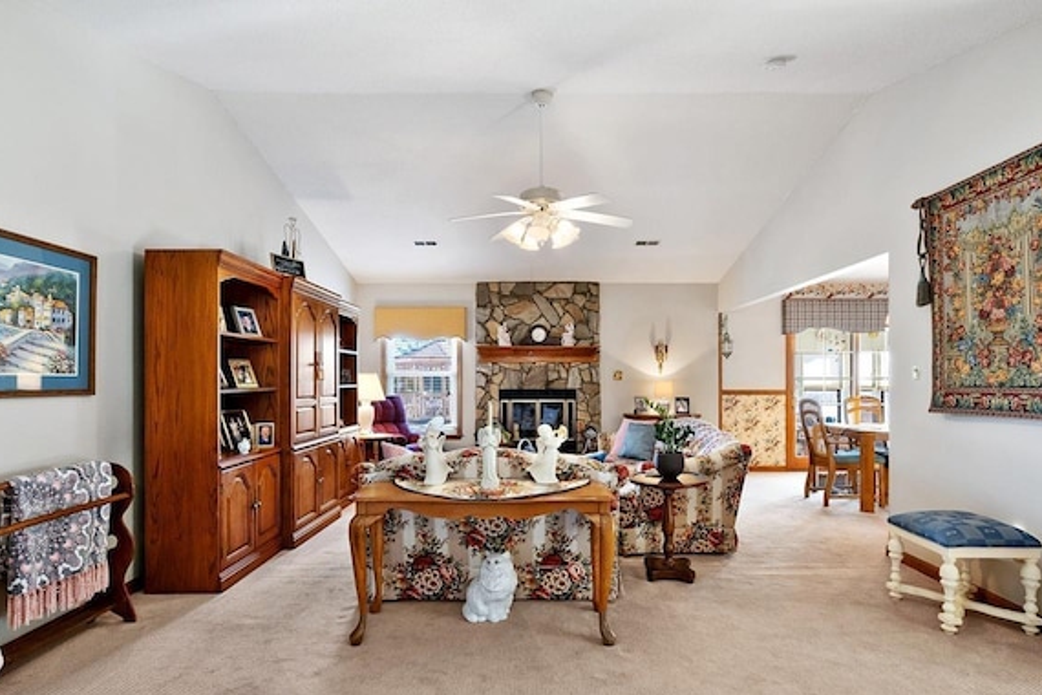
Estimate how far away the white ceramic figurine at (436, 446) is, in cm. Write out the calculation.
Edges: (433, 417), (436, 485)
Physical size ~ 35.1 cm
Size in the image = sqrt((436 - 433)**2 + (485 - 417)**2) = 68 px
Focal length ~ 570 px
Distance = focal length * physical size / size in the image = 570 * 35.1 / 68 = 294.2 cm
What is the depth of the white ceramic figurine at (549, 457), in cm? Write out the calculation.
Edges: (550, 425), (542, 484)
Physical size ~ 30.5 cm
Size in the image = sqrt((550 - 542)**2 + (484 - 425)**2) = 60 px
Distance = focal length * physical size / size in the image = 570 * 30.5 / 60 = 289.8 cm
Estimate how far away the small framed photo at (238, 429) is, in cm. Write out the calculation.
Edges: (236, 409), (236, 452)
Physical size ~ 29.5 cm
Size in the image = 452 - 409 = 43 px
Distance = focal length * physical size / size in the image = 570 * 29.5 / 43 = 391.0 cm
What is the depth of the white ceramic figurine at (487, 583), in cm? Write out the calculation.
Edges: (499, 552), (483, 623)
Physical size ~ 37.4 cm
Size in the image = sqrt((499 - 483)**2 + (623 - 552)**2) = 73 px
Distance = focal length * physical size / size in the image = 570 * 37.4 / 73 = 292.0 cm
